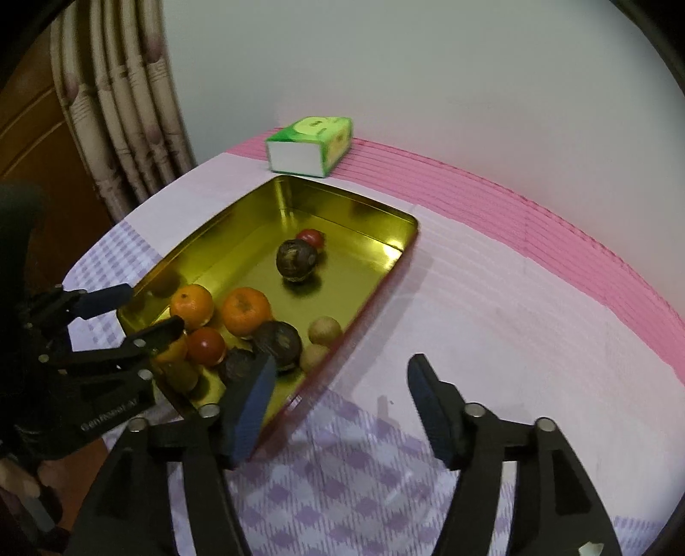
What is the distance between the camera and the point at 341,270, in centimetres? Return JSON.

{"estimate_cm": 25.3}

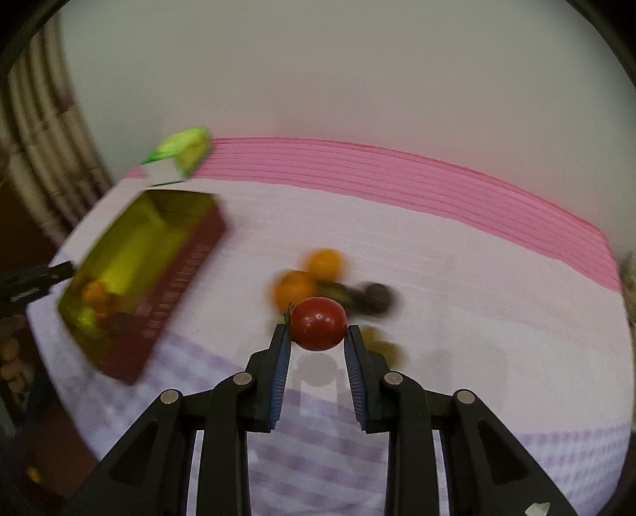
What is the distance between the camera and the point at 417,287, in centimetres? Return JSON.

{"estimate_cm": 23.5}

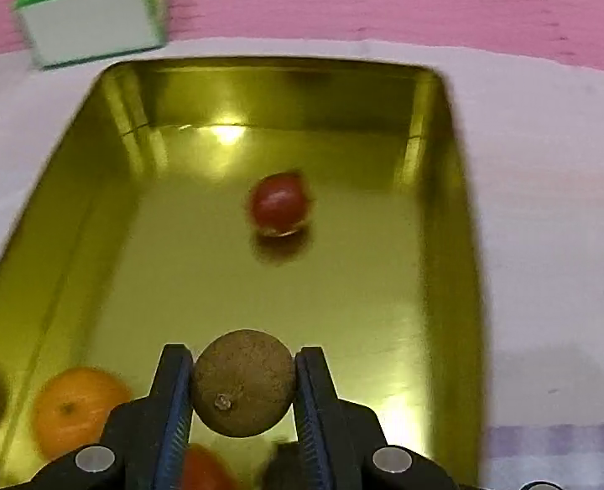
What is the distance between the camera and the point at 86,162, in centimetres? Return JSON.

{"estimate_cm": 23.8}

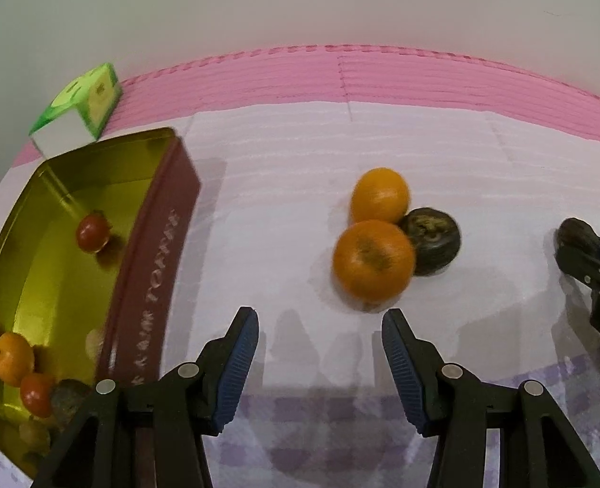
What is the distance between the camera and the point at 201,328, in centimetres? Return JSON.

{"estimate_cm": 15.4}

